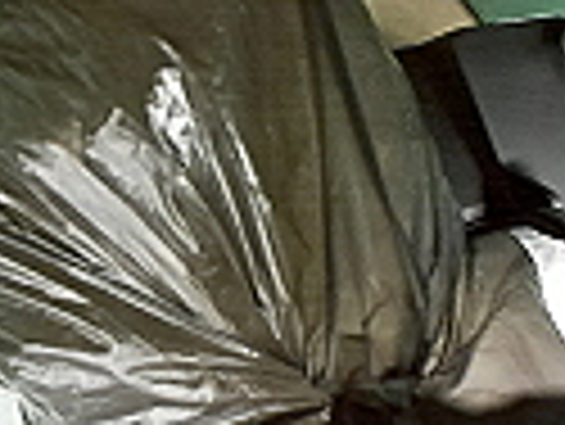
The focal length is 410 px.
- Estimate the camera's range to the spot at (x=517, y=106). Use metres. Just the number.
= 0.501
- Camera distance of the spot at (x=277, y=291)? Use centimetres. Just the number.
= 14.1
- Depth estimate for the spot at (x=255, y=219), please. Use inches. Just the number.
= 5.6
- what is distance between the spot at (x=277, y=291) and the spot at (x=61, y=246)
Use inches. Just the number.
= 3.1
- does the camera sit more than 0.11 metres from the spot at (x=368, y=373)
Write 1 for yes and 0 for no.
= 1
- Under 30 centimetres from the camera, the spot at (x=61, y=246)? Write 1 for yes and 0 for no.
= 1
